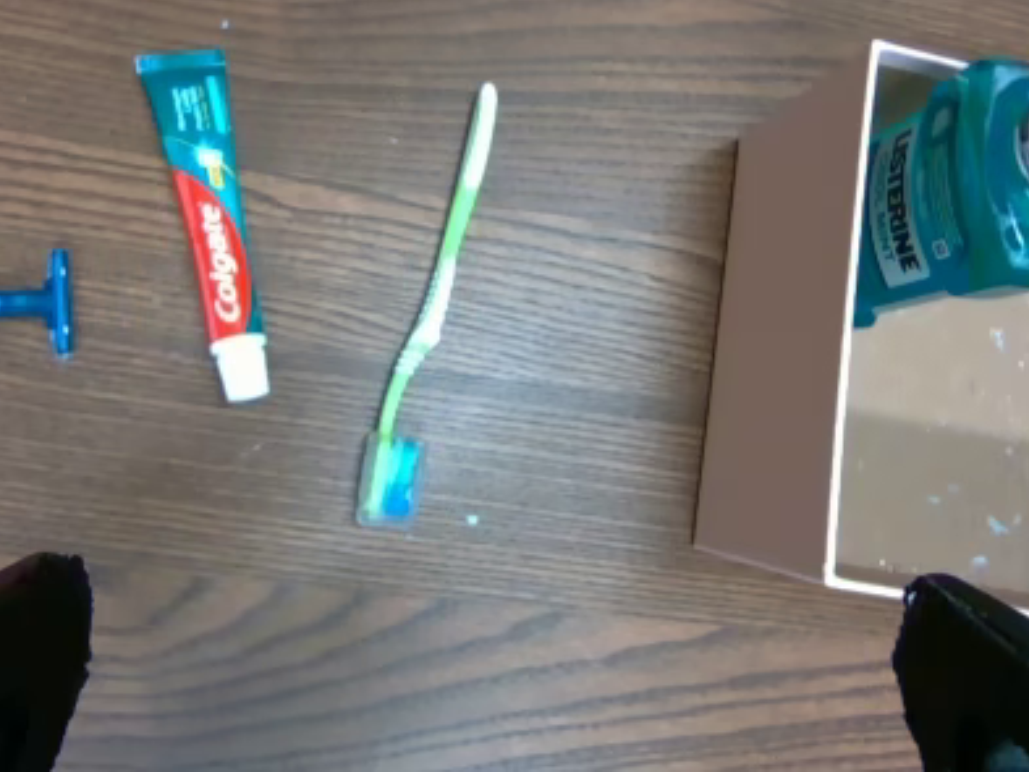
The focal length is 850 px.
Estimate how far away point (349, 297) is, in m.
0.349
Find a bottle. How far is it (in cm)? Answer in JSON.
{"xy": [1014, 153], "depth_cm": 25.4}
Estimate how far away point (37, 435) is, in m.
0.320
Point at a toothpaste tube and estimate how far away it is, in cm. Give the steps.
Location: (181, 77)
Edge pixels: (179, 54), (232, 401)
Size in pixels = √((232 − 179)² + (401 − 54)²) = 351 px
True size ≈ 14.2 cm
Depth = focal length × true size ÷ size in pixels = 850 × 14.2 ÷ 351 = 34.4 cm
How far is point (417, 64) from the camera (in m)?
0.371
